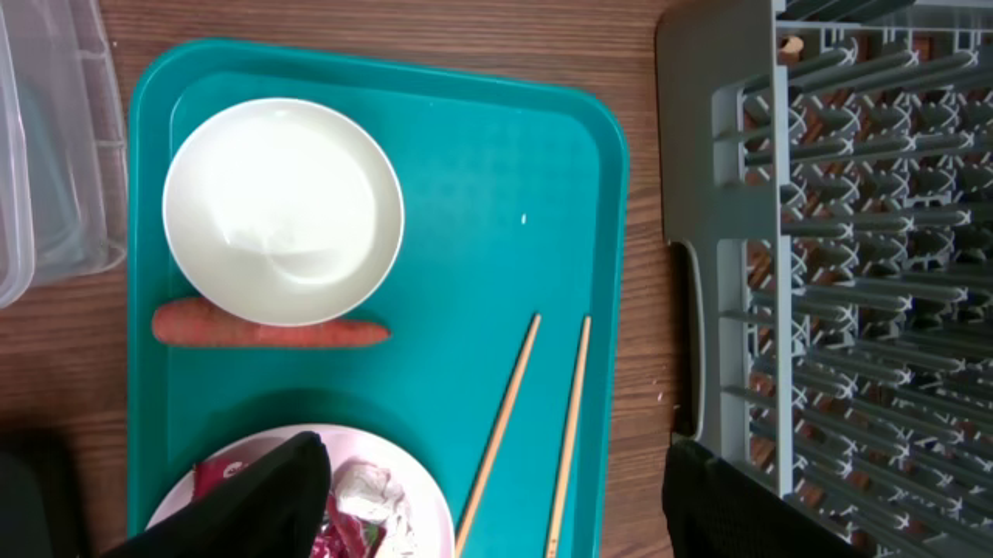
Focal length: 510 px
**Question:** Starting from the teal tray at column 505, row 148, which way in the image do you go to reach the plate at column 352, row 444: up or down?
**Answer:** Down.

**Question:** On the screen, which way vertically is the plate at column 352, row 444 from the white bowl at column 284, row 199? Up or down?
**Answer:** Down.

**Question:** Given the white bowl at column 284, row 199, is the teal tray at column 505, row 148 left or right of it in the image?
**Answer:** Right.

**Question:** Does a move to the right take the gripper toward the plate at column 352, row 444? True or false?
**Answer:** False.

